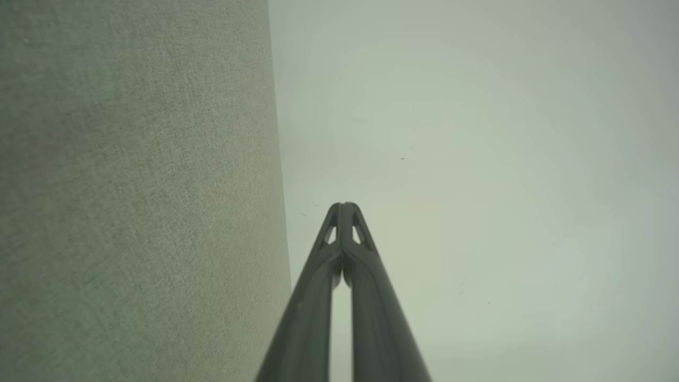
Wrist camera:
relative depth point (493,74) wrt point (101,229): 0.38 metres.
the desk near (133,185) z-depth: 0.12 metres.
nearest to cam (the wall near (477,158)|point (72,162)): Point (72,162).
point (548,179) camera depth: 0.56 metres.
